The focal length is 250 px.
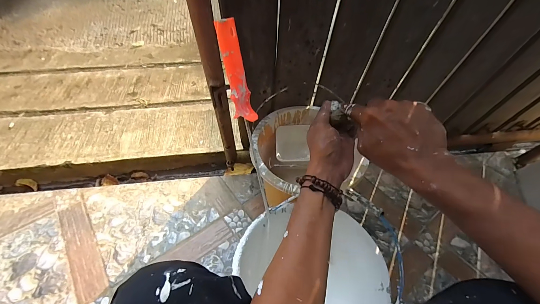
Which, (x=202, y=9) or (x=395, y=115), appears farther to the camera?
(x=202, y=9)

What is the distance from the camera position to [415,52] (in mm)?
611

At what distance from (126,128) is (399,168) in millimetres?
1030

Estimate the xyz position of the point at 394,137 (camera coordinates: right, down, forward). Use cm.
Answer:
(15.1, -1.7, 30.4)

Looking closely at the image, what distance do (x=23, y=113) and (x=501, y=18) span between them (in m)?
1.621

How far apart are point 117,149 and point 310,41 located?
2.670 feet

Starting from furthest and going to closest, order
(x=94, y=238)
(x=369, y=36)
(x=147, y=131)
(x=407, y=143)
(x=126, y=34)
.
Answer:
(x=126, y=34) → (x=147, y=131) → (x=94, y=238) → (x=369, y=36) → (x=407, y=143)

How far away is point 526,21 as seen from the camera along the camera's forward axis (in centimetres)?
55.2

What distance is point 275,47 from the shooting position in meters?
0.569

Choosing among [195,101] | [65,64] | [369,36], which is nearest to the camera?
[369,36]

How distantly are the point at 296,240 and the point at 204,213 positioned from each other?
1.709ft

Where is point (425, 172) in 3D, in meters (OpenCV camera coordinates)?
(0.178, 0.024, 0.286)

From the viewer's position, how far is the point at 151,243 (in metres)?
0.716

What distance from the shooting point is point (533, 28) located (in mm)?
571

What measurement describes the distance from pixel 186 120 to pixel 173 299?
34.18 inches

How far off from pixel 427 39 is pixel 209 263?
2.560 feet

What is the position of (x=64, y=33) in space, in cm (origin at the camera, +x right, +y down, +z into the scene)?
(-117.0, -67.7, 143.1)

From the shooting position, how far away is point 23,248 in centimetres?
70.3

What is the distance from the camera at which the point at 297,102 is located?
0.720 m

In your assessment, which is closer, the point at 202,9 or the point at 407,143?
the point at 407,143

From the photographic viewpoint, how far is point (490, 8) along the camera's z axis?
52.5cm

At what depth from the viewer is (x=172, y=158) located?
947 mm

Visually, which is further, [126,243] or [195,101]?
[195,101]
